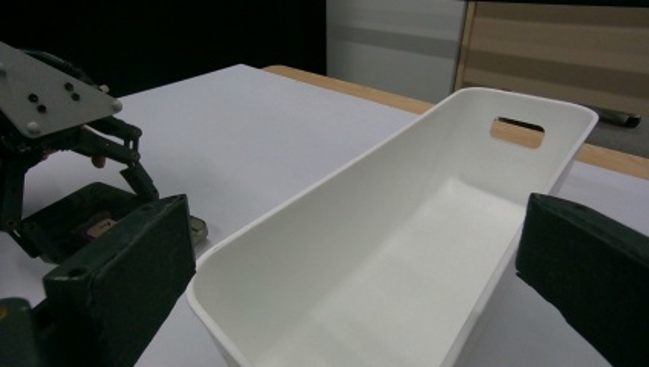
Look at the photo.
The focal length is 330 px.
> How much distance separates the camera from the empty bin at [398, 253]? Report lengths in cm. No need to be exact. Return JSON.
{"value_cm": 25}
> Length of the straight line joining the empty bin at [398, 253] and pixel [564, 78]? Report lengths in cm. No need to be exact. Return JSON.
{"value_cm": 132}
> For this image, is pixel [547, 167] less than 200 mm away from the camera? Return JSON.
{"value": false}
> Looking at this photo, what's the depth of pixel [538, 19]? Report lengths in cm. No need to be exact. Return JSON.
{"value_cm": 118}
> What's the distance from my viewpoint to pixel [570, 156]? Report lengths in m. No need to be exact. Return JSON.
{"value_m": 0.19}
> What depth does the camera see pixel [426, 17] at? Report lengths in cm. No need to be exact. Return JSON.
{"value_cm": 141}
